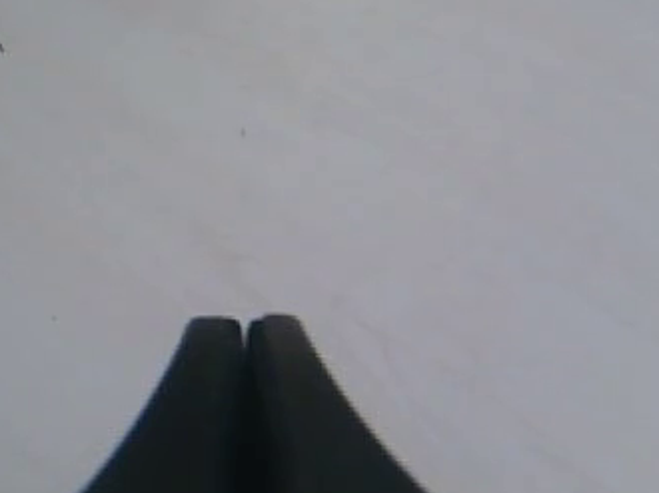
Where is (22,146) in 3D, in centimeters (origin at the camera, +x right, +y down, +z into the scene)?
(-12.6, -4.0, 39.6)

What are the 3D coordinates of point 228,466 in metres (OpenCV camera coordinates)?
(-0.009, 0.019, 0.087)

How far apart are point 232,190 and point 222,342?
0.952 feet

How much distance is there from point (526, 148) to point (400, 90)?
5.6cm

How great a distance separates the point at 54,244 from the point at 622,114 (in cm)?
23.6

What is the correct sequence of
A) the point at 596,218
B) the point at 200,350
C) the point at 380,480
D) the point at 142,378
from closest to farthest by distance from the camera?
1. the point at 380,480
2. the point at 200,350
3. the point at 142,378
4. the point at 596,218

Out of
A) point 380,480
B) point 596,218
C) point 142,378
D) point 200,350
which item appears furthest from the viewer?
point 596,218

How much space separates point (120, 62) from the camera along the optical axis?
40.9 centimetres

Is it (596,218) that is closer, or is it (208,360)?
(208,360)

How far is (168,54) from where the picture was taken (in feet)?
1.349

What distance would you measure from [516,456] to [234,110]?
170mm

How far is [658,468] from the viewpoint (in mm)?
376

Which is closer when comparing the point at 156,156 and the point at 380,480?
the point at 380,480

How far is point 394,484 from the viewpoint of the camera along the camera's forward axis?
0.084m

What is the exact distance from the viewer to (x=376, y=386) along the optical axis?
1.238 feet

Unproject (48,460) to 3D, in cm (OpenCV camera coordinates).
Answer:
(-10.2, 7.7, 36.2)

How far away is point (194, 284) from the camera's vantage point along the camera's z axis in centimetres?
38.4

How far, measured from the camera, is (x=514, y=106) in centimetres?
41.3

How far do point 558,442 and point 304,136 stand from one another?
14.8cm

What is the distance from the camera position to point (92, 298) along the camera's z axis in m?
0.380

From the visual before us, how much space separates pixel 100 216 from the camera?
38.9 centimetres

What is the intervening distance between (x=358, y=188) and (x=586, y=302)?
95 millimetres

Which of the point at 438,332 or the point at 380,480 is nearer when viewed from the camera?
the point at 380,480
